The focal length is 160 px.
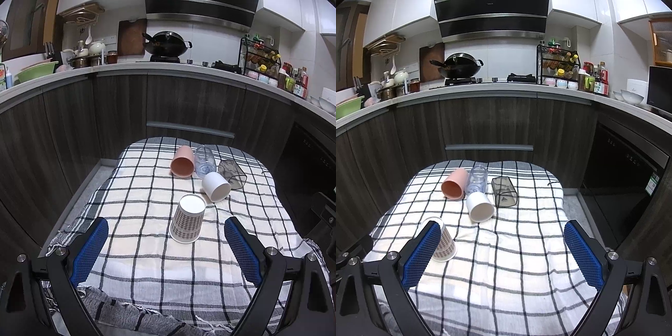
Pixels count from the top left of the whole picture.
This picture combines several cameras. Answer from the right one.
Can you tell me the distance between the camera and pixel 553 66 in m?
1.13

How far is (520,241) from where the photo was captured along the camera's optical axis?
362 millimetres

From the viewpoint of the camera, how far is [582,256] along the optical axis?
0.08m

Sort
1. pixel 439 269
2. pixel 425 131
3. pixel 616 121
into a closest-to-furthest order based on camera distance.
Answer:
1. pixel 439 269
2. pixel 616 121
3. pixel 425 131

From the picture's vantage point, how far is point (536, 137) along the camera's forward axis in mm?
989

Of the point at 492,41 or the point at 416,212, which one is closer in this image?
the point at 416,212

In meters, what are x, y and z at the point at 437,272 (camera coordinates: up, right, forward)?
(-0.228, -0.147, 0.273)

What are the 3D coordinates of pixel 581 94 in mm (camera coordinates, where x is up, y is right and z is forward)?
(448, 466, 807)

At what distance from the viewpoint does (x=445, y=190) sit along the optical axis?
49.2cm

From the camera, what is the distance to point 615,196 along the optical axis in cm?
68.2

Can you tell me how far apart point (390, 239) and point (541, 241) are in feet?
1.36

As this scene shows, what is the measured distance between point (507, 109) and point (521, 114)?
0.09 m

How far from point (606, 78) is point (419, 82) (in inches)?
60.52

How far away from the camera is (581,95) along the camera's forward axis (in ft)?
2.65

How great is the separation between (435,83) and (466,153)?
0.86m

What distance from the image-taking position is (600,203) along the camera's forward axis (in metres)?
0.83

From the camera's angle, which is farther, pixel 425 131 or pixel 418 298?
pixel 425 131
